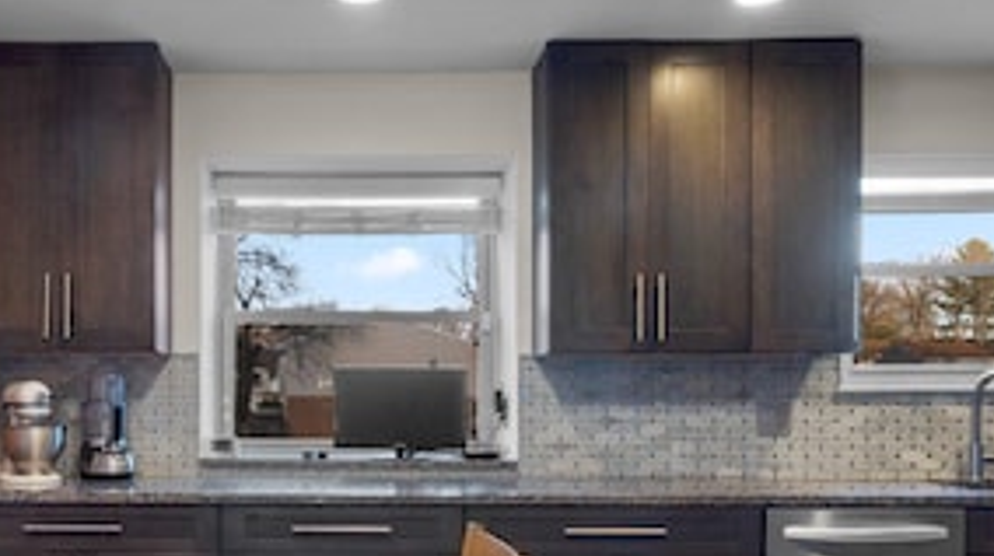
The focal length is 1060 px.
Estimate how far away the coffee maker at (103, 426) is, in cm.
393.8
